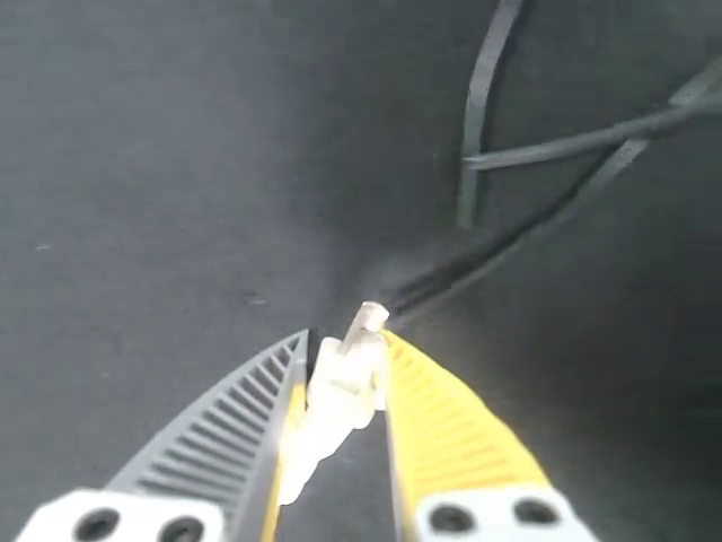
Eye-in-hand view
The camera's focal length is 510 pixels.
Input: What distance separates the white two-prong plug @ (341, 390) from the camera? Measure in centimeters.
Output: 12.1 centimeters.
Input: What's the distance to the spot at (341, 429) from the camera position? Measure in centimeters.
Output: 12.3 centimeters.
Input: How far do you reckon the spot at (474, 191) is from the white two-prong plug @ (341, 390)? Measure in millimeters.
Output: 60 millimeters.
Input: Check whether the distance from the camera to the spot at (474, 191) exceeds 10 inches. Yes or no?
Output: No.
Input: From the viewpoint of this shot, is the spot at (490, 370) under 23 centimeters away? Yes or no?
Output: Yes.
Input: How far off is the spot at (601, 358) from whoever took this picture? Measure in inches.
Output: 5.7 inches.
